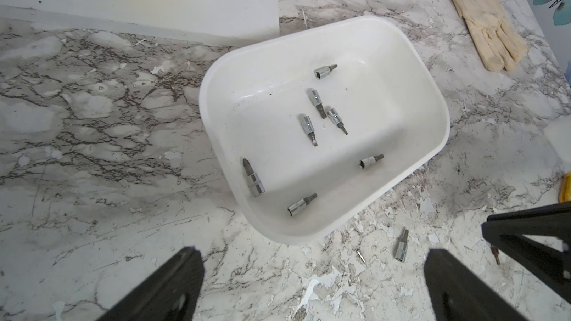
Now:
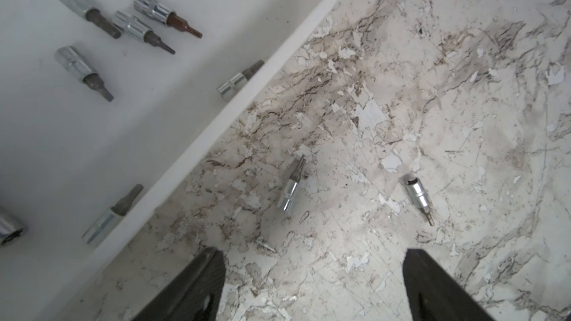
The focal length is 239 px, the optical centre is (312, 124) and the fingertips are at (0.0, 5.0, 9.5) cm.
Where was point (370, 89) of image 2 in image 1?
[428, 191]
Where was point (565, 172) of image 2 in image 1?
[534, 294]
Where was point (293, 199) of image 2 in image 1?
[380, 236]
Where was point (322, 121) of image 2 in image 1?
[401, 198]
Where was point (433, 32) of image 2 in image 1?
[465, 173]
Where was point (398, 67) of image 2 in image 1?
[444, 185]
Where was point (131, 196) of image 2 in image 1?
[312, 196]
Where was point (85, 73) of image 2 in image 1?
[311, 131]
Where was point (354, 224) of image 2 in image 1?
[408, 267]
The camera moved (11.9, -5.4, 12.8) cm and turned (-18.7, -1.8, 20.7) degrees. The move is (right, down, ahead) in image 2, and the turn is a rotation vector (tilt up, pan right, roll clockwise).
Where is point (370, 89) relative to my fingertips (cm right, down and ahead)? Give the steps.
Same point in image 1: (428, 191)
Lens distortion: small
Without the rotation = (428, 191) rotated by (18.7, 1.8, -20.7) degrees = (439, 67)
Shift in x = 439 − 370 = 69 px
Pixels from centre = 439 − 312 = 127 px
Depth = (focal length × move right − pixels from centre × move ahead) ÷ shift = (239 × 11.9 − 127 × 12.8) ÷ 69 = (2844.1 − 1625.6) ÷ 69 = 1218.5 ÷ 69 = 17.7 cm
Right of the camera ≈ 4.3 cm
Down from the camera ≈ -2.4 cm
From the fingertips = (right, down, depth) − fingertips = (4.3, -2.4, 17.7) − (0.0, 5.0, 9.5) = (4.3, -7.4, 8.2) cm
If I closed now, would that point be between the fingertips? no
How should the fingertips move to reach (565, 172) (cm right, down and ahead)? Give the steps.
Same point in image 1: (534, 294)
Lens distortion: small, but non-square pixels can throw off triangulation
Depth by eye ≈ 20.8 cm
Right of the camera ≈ 22.1 cm
Down from the camera ≈ 3.9 cm
From the fingertips = (right, down, depth) − fingertips = (22.1, 3.9, 20.8) − (0.0, 5.0, 9.5) = (22.1, -1.1, 11.3) cm
If I closed now, would that point be between the fingertips? no
